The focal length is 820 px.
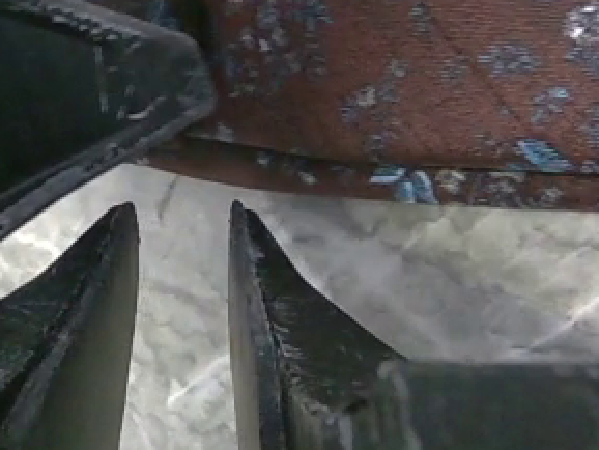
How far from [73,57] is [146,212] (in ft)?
0.279

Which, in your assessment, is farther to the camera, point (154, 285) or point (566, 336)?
point (154, 285)

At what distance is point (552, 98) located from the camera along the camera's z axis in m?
0.111

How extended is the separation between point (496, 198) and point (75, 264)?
0.064 meters

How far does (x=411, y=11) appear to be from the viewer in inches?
4.84

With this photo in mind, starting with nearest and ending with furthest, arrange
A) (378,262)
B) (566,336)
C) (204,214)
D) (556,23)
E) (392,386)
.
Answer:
(392,386), (556,23), (566,336), (378,262), (204,214)

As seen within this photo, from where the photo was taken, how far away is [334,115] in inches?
5.40

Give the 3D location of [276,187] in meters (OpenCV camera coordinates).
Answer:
(-0.005, -0.007, 0.158)

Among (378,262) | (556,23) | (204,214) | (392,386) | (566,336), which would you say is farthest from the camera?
(204,214)

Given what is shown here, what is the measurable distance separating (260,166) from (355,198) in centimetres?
2.0

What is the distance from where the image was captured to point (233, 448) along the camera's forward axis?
0.606 ft

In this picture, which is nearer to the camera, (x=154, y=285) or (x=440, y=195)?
(x=440, y=195)

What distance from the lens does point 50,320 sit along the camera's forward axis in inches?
3.60

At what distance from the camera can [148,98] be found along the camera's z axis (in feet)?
0.389

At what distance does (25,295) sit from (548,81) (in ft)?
0.241

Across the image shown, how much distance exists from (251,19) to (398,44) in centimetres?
3.2

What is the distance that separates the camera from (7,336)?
86mm

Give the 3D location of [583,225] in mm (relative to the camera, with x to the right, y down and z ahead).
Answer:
(41, 0, 124)

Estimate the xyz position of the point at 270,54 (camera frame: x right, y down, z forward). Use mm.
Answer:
(-5, -30, 143)

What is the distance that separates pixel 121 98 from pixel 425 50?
4.6 centimetres

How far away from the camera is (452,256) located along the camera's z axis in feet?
0.459

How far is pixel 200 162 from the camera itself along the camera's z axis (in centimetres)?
16.9
